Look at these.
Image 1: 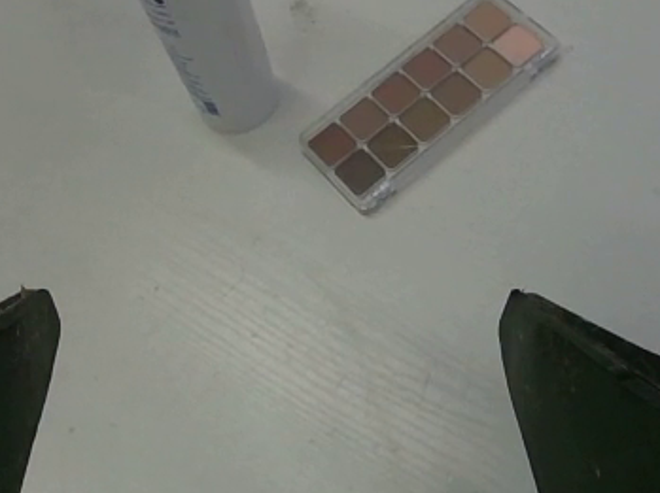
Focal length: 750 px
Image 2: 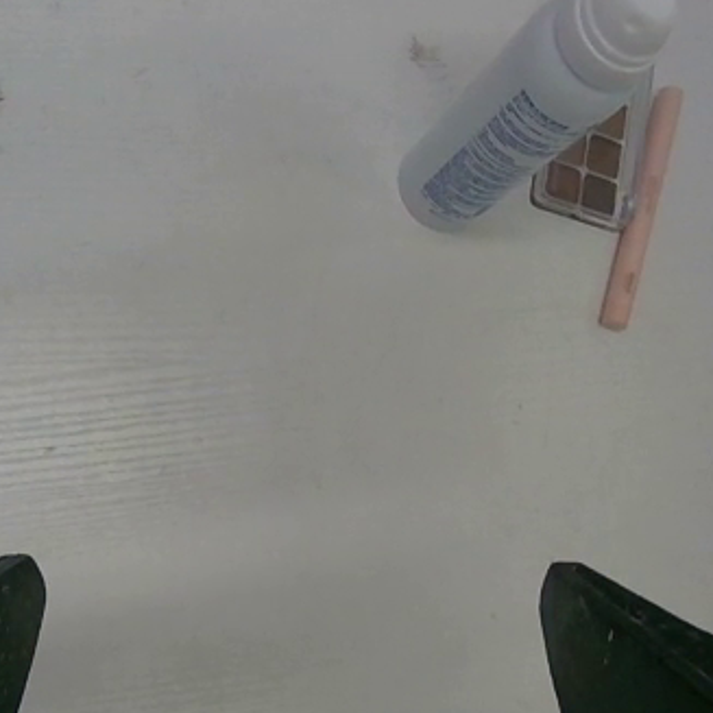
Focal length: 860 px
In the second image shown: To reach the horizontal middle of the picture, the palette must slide left.
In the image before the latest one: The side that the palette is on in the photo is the right.
